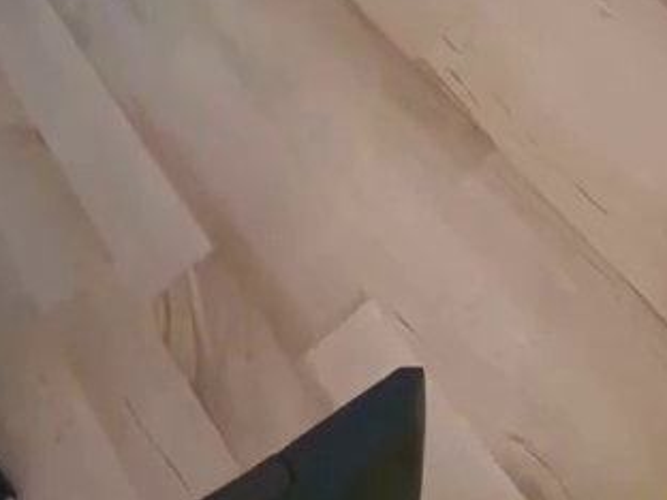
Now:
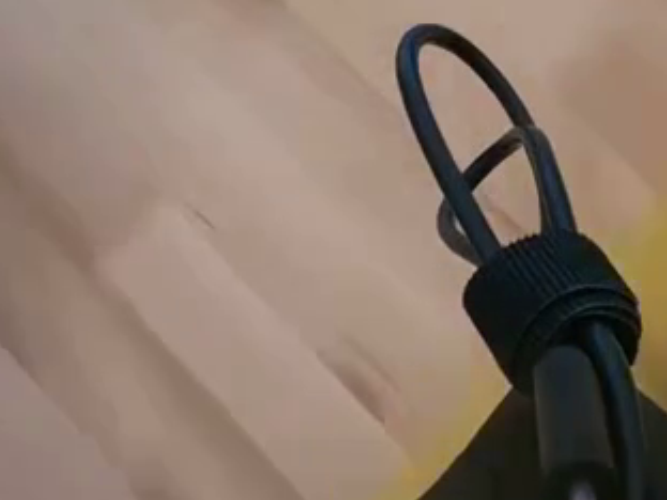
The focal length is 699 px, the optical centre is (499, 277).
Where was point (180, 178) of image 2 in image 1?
[389, 286]
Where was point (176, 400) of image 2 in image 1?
hidden
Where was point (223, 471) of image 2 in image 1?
out of view
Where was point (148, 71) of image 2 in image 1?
[374, 196]
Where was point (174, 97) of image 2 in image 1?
[393, 217]
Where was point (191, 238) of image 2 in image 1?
[391, 338]
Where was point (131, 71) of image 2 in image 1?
[359, 195]
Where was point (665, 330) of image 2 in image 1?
out of view
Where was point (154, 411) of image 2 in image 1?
hidden
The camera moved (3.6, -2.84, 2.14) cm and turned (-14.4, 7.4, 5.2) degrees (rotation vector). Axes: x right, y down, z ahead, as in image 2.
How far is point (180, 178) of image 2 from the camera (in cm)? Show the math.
Same point in image 1: (389, 286)
Lens distortion: small
Without the rotation = (389, 286) rotated by (14.4, -7.4, -5.2) degrees = (282, 120)
Disparity in x = 282 - 180 = 102 px
Pixels from centre = 282 - 499 = -217 px
Depth = (focal length · move right - pixels from centre · move ahead) / disparity = (699 · 3.6 - (-217) · 2.14) / 102 = (2516.4 - (-464.38)) / 102 = 2980.78 / 102 = 29.2 cm
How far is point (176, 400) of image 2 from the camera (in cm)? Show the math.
Same point in image 1: hidden, so can't triangulate
Depth by eye ≈ 28.2 cm
